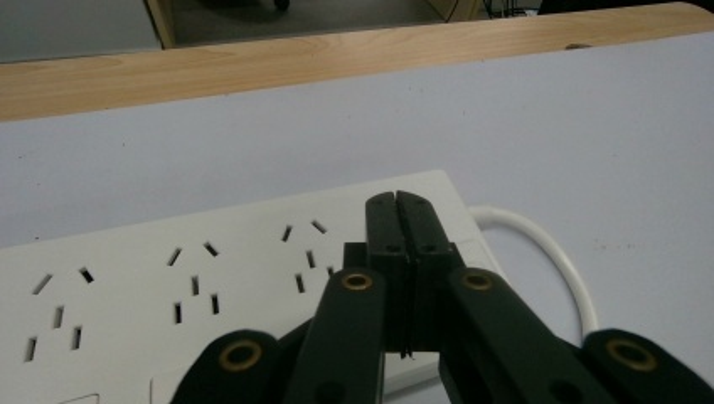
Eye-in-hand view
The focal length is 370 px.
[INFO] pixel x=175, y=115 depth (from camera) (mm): 225
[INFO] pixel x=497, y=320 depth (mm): 62
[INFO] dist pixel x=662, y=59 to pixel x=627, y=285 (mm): 262
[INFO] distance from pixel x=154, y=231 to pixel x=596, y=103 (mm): 306
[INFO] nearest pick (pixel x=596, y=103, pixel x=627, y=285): pixel x=627, y=285
